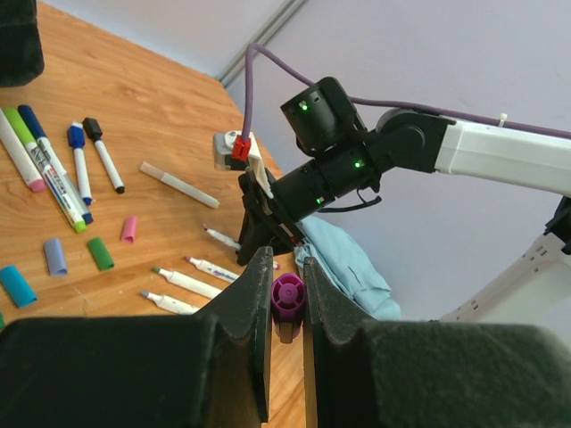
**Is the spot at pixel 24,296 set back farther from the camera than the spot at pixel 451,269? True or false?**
false

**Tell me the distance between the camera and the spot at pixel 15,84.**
~28.8 centimeters

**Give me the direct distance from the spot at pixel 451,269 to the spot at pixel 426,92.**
~39.4 centimeters

